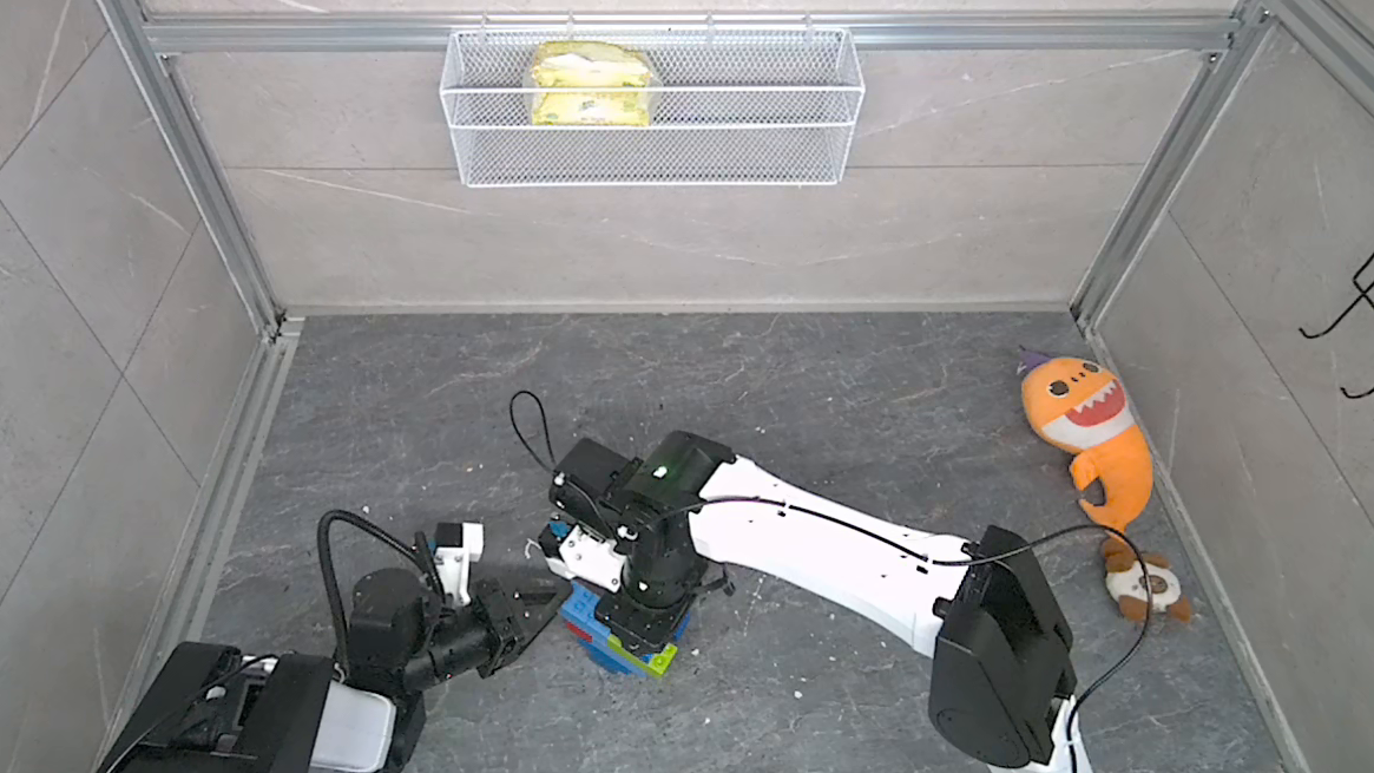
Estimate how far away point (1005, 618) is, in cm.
55.3
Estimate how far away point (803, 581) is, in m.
0.575
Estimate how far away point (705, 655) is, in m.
0.911
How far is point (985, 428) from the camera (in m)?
1.104
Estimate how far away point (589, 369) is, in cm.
116.9
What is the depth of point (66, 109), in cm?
84.4
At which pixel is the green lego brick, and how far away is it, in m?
(657, 663), 0.833 m
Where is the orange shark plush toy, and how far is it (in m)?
(1080, 406), 1.019 m
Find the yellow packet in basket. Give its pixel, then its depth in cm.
(557, 64), 88.1 cm
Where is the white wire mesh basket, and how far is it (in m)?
(520, 107), 0.907 m
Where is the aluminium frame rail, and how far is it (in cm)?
(198, 557), 102.7 cm
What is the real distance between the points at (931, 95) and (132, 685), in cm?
112.5
